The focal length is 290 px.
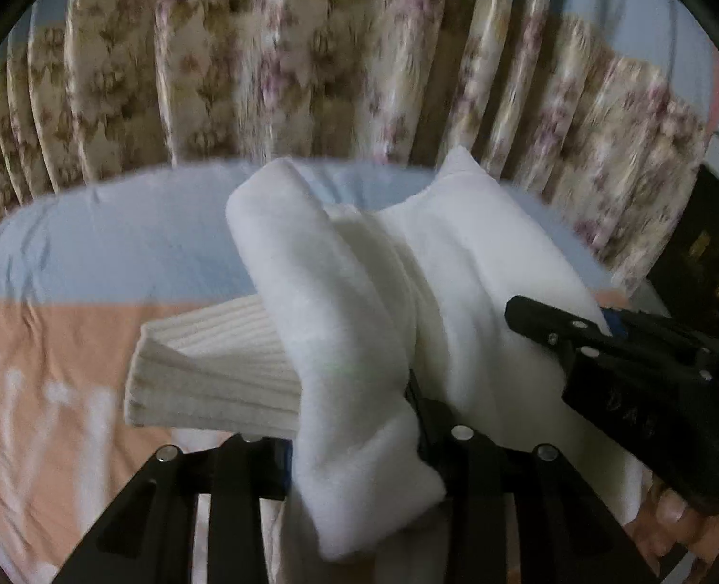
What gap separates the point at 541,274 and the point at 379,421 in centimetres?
10.6

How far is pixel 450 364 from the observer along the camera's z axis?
114 millimetres

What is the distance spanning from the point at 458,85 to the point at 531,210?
280mm

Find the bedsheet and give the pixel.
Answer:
[68, 394]

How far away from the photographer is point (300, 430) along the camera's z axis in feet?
0.251

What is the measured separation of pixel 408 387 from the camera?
10.3cm

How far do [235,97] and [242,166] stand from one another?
0.961 feet

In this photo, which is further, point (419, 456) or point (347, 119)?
point (347, 119)

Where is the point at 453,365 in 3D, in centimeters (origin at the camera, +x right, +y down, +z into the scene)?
(3.8, 3.0, 11.3)

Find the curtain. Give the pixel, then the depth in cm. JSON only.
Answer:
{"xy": [307, 75], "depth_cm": 39.2}

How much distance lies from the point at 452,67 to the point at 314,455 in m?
0.621

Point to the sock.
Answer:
(355, 323)

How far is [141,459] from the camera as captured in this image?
11.0 centimetres

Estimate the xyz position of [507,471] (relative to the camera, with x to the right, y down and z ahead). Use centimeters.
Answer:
(4.3, 5.1, 6.5)

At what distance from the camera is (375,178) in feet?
1.149

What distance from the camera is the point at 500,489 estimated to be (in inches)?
2.13

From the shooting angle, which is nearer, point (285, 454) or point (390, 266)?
point (285, 454)

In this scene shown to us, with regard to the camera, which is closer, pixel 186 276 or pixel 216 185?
pixel 186 276

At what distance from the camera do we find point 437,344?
0.122 m

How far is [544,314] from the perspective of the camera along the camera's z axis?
0.109 metres
